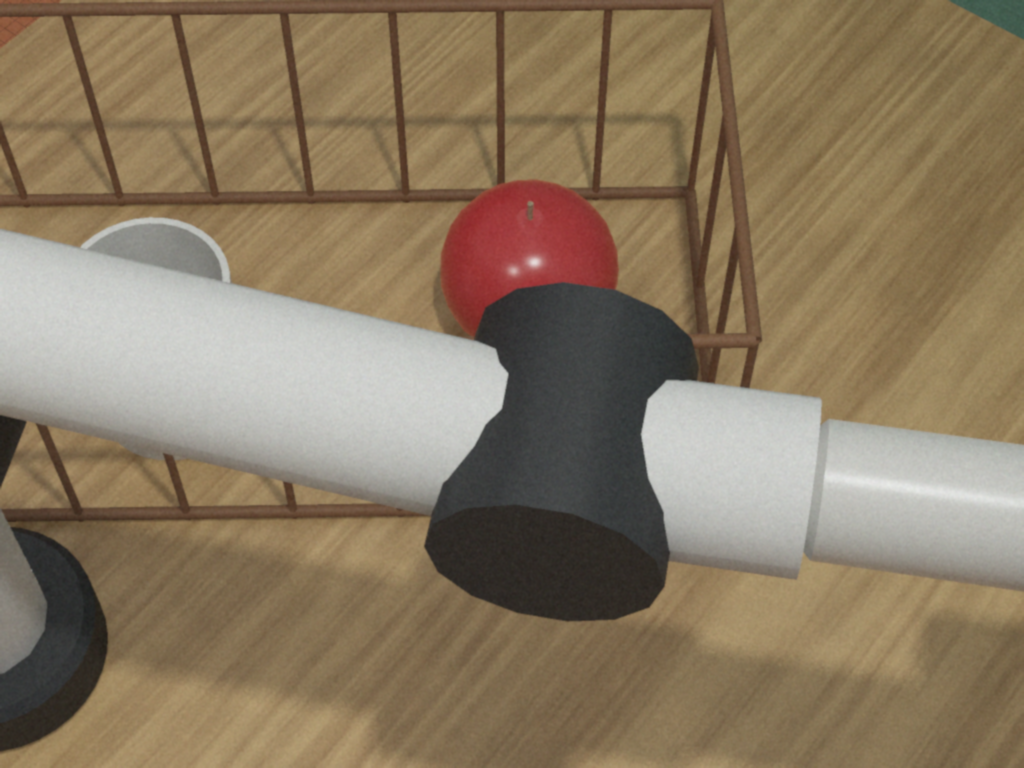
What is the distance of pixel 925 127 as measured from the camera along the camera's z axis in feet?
2.932

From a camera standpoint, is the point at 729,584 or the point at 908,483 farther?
the point at 729,584

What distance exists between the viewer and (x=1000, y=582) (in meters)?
0.482

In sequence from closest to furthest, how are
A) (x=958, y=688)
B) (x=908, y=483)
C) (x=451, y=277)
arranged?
(x=908, y=483) < (x=958, y=688) < (x=451, y=277)

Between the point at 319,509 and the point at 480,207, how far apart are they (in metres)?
0.151

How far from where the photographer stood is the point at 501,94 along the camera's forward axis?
80.1 cm

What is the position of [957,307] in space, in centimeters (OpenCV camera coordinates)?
(21.2, -3.6, 83.3)

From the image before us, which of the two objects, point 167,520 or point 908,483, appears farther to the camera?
point 167,520

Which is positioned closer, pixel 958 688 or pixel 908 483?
pixel 908 483

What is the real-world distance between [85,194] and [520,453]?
457 mm

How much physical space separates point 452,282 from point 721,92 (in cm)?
14.5

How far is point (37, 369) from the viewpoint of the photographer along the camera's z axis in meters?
0.482

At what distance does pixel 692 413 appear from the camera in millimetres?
483

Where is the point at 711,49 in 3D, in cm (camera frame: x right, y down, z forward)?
(8.9, -14.9, 77.8)

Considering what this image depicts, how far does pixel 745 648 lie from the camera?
29.08 inches

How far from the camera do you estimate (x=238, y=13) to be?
0.753 meters

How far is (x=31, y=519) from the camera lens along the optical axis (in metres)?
0.765

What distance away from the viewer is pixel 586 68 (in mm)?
915

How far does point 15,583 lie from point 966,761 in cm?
38.4

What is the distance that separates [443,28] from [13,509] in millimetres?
345

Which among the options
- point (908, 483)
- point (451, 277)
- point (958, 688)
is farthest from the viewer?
point (451, 277)

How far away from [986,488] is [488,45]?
514 millimetres

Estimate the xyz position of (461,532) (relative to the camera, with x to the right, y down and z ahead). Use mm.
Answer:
(-14, 41, 480)
